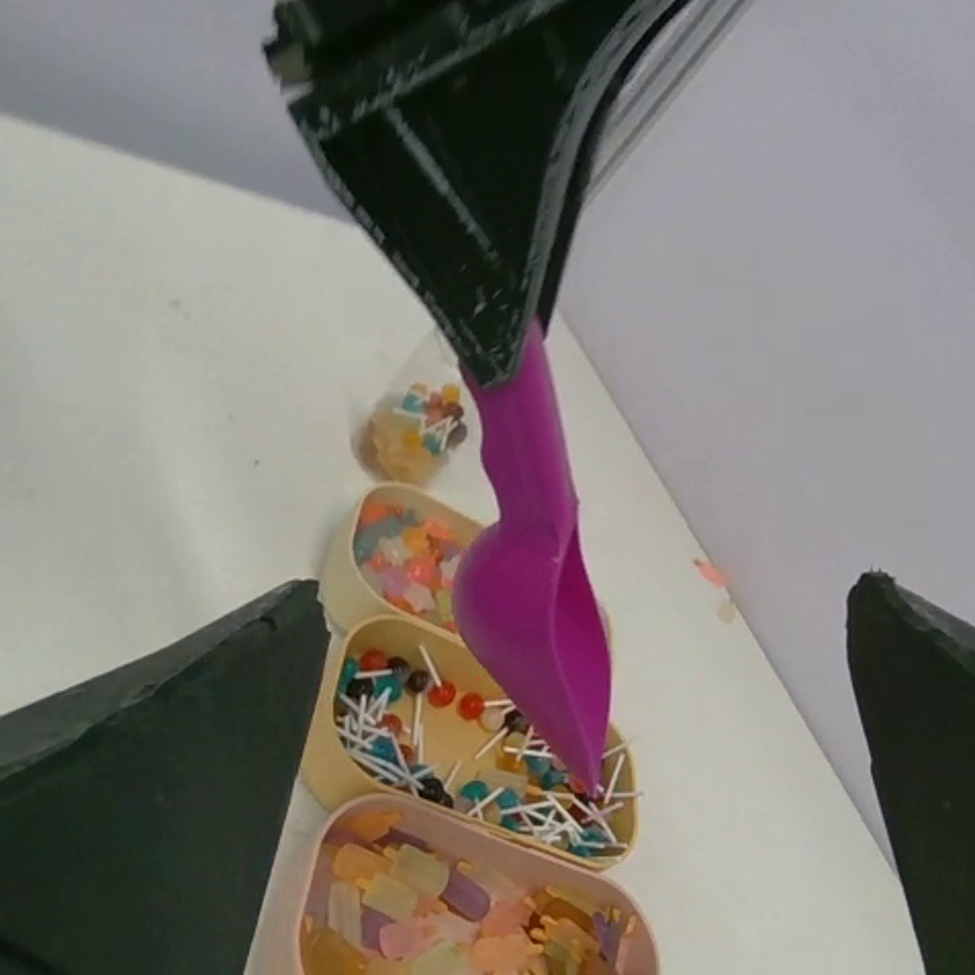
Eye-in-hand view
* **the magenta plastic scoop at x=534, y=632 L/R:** Left
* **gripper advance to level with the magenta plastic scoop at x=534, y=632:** 7 centimeters
